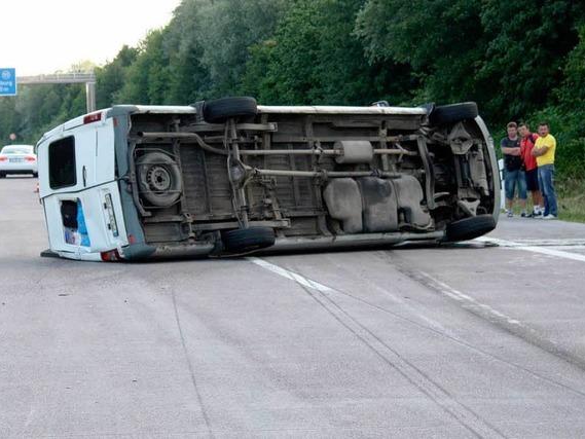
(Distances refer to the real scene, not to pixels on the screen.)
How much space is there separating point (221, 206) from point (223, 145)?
2.35 ft

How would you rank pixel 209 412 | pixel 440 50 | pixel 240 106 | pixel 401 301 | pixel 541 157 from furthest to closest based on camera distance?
pixel 440 50 > pixel 541 157 > pixel 240 106 > pixel 401 301 > pixel 209 412

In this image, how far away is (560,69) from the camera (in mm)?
37187

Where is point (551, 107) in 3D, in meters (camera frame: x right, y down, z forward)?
(7.57, -3.27, 36.15)

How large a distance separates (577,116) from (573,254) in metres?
19.9

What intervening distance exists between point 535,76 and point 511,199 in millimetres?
16812

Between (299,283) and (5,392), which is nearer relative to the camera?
(5,392)

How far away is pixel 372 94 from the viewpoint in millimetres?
59235

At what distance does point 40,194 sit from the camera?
15980 mm

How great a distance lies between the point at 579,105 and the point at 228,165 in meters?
22.3

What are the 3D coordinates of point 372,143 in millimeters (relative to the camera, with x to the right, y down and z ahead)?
(992, -941, 15278)

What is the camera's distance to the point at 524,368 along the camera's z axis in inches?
302

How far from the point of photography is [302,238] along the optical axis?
1445cm

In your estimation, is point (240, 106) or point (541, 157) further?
point (541, 157)

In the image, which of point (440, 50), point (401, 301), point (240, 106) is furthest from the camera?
point (440, 50)

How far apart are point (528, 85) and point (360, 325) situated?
30.3m

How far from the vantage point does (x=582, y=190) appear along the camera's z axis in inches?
1042

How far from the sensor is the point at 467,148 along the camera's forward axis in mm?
15424

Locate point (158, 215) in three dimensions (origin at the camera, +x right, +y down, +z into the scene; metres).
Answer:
(-1.52, -0.05, 13.99)

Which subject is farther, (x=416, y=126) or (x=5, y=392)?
(x=416, y=126)

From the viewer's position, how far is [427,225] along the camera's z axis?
15199mm

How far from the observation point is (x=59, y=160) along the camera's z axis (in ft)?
49.7

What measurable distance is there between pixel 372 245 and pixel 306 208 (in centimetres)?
93
